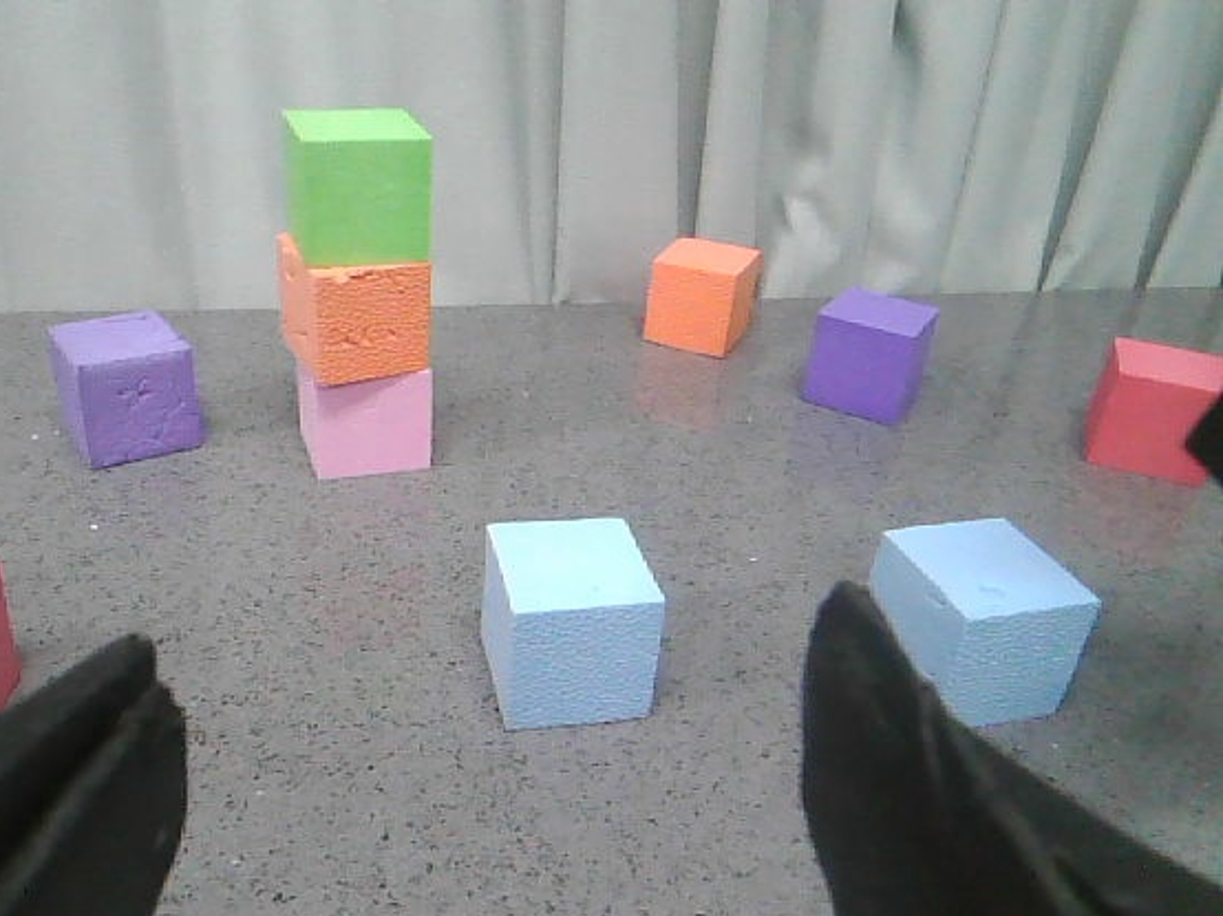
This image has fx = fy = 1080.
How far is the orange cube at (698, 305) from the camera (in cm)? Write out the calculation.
Real size ≈ 7.9 cm
Edges: (690, 349), (712, 240)
Size in the image = sqrt((712 - 690)^2 + (349 - 240)^2) = 111 px
Depth = focal length * real size / size in the image = 1080 * 7.9 / 111 = 76.9 cm
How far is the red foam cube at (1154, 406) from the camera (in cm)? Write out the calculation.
Real size ≈ 7.6 cm
Edges: (1142, 474), (1166, 346)
Size in the image = sqrt((1166 - 1142)^2 + (474 - 346)^2) = 130 px
Depth = focal length * real size / size in the image = 1080 * 7.6 / 130 = 63.1 cm
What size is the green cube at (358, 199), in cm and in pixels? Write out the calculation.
Real size ≈ 7.8 cm
Edges: (356, 109), (361, 263)
Size in the image = sqrt((361 - 356)^2 + (263 - 109)^2) = 154 px
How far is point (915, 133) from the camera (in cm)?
82.2
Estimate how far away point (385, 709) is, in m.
0.430
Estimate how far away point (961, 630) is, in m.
0.413
